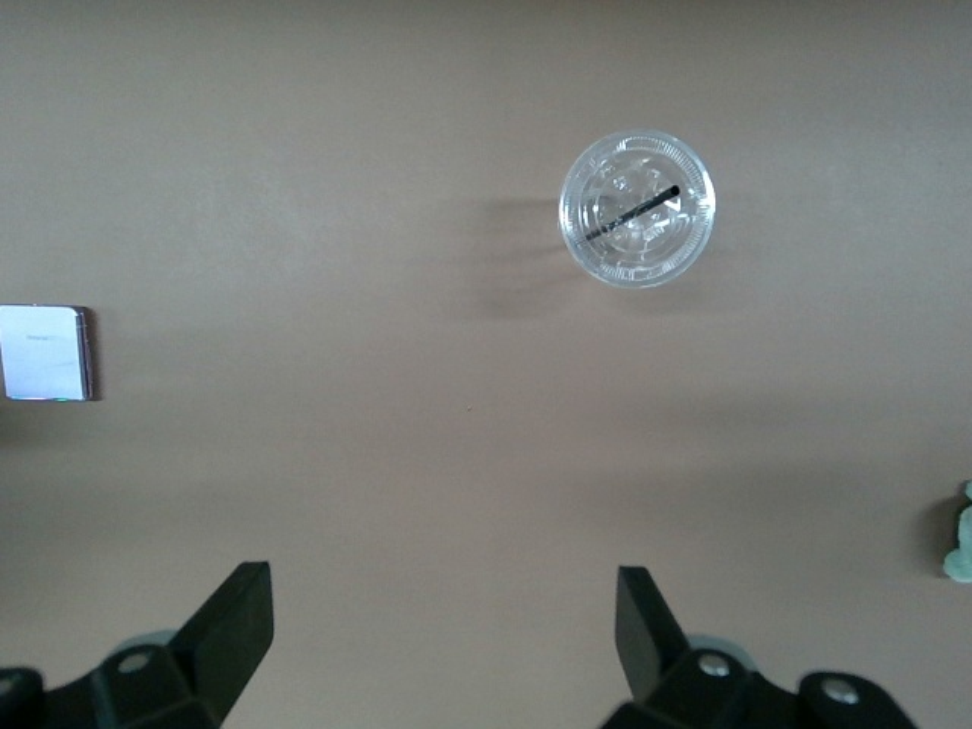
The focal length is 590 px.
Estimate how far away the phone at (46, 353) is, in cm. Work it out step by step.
True size ≈ 8.7 cm
Opposite edges: (46, 306), (46, 400)
Apparent size = 400 - 306 = 94 px
Depth = focal length × true size / apparent size = 590 × 8.7 / 94 = 54.6 cm
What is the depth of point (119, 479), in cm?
55.8
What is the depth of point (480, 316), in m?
0.525
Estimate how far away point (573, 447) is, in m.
0.541
